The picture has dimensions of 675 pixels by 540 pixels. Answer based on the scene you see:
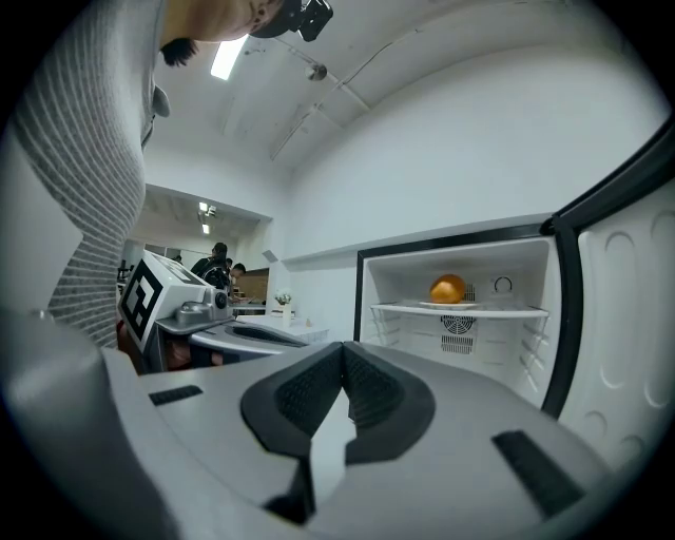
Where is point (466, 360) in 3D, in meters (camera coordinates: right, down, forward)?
(0.345, 0.254, 0.326)

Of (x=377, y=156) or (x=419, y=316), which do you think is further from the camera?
(x=377, y=156)

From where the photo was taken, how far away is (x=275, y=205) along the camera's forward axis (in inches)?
87.90

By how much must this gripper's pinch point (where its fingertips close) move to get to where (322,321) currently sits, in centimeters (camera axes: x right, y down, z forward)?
(-16.5, 50.2, 145.3)

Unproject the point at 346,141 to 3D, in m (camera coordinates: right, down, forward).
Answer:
(0.083, -1.432, 1.559)

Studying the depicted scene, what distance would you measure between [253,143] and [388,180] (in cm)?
223.8

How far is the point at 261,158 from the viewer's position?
2.023m

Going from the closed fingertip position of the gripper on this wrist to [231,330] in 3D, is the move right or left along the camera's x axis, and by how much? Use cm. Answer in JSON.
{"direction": "left", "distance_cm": 8.9}

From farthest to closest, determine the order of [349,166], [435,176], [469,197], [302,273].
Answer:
[302,273], [349,166], [435,176], [469,197]

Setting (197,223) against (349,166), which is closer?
(349,166)

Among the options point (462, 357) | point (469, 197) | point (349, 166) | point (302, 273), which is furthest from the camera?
point (302, 273)

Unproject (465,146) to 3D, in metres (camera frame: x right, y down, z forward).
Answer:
(0.754, -0.719, 0.663)

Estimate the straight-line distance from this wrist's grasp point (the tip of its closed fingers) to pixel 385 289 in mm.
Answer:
347

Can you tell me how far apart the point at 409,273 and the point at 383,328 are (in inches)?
7.50

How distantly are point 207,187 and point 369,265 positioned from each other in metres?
2.320

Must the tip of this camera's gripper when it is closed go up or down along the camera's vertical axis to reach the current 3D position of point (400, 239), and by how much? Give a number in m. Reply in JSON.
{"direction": "up", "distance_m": 0.230}

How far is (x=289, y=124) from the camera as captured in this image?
5.449 feet

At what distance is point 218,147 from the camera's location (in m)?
1.573

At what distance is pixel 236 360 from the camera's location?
0.305ft

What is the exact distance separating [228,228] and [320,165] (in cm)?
299.3

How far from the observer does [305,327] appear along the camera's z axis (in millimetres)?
1501

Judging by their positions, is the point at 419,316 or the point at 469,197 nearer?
the point at 419,316

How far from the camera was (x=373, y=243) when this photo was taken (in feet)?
3.851

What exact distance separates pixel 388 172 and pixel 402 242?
1.874 feet

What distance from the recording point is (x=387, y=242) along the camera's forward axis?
1.094 m

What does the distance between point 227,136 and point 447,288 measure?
2.963 meters

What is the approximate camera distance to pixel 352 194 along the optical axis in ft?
4.496
